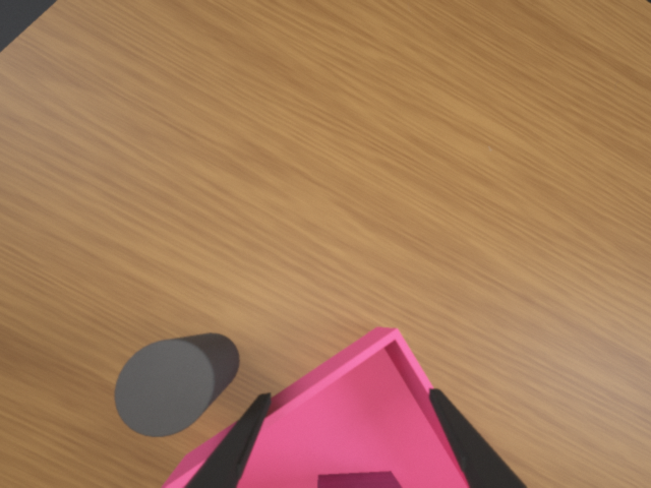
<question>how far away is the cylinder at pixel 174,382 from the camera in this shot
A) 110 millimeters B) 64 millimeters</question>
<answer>A)</answer>
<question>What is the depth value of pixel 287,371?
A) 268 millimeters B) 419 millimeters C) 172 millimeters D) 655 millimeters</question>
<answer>C)</answer>
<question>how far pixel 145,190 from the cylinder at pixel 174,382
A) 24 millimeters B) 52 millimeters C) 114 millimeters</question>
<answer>C)</answer>
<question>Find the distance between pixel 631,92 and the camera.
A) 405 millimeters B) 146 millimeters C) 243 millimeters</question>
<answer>C)</answer>
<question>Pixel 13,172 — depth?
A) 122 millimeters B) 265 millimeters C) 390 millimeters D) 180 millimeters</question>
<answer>D)</answer>
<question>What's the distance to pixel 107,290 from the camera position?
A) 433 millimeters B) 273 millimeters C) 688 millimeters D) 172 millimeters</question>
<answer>D)</answer>
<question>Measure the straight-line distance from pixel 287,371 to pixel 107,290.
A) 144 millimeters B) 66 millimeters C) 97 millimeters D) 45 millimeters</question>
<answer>C)</answer>
